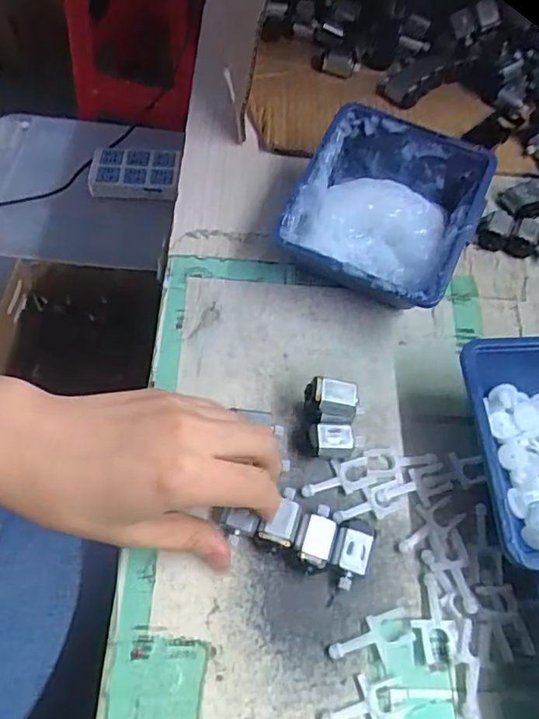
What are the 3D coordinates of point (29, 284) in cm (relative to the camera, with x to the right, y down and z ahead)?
(-31.5, -9.8, 74.7)

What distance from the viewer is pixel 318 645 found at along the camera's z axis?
27.4 centimetres

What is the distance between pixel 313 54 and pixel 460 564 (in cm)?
44.0

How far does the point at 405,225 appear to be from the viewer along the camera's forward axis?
37.3 centimetres

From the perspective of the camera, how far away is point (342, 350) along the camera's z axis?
1.180ft

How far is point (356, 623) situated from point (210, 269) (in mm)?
231

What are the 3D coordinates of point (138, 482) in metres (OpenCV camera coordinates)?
(-0.052, 0.049, 0.228)

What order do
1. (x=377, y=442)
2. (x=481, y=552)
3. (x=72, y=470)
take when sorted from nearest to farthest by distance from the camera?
(x=72, y=470)
(x=481, y=552)
(x=377, y=442)

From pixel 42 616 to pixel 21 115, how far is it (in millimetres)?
954

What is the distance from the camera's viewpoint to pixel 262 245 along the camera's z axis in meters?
0.396

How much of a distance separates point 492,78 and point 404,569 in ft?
1.354

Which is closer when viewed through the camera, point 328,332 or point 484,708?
point 484,708

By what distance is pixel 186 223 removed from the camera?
0.400 m

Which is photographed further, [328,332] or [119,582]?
[328,332]

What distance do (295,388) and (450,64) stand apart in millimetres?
344

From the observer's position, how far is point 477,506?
0.311 m

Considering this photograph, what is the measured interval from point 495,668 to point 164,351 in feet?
0.798

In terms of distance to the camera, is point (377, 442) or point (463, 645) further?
point (377, 442)

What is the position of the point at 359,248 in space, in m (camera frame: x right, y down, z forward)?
(0.060, -0.074, 0.378)

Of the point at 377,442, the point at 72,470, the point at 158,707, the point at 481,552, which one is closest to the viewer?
the point at 72,470

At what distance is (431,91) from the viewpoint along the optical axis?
0.492 metres

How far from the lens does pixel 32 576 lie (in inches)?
12.63

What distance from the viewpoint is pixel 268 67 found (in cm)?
49.7
